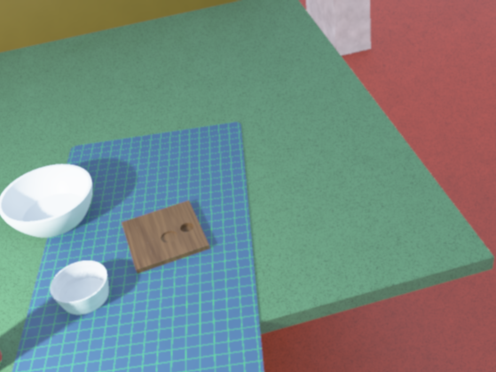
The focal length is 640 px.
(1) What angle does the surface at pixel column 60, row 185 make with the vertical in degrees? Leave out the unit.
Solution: 30
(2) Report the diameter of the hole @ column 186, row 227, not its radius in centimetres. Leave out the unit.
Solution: 2.1
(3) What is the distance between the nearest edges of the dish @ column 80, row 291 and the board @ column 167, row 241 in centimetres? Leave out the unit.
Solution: 4.2
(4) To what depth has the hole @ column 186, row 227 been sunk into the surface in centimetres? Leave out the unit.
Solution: 0.7
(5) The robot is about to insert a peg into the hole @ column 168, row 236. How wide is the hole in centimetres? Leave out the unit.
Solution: 2.6
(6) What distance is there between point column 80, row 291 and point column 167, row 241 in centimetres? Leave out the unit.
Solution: 14.6
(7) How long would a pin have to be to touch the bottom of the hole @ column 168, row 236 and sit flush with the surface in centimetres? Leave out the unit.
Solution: 0.3
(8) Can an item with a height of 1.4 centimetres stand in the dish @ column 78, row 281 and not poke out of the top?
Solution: Yes.
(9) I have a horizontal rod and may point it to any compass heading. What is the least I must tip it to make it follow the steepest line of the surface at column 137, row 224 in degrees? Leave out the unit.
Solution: 0
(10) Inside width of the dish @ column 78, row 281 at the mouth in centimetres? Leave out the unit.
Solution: 7.6
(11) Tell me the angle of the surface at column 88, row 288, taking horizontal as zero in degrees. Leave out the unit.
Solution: 0
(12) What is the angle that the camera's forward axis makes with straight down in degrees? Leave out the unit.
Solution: 52
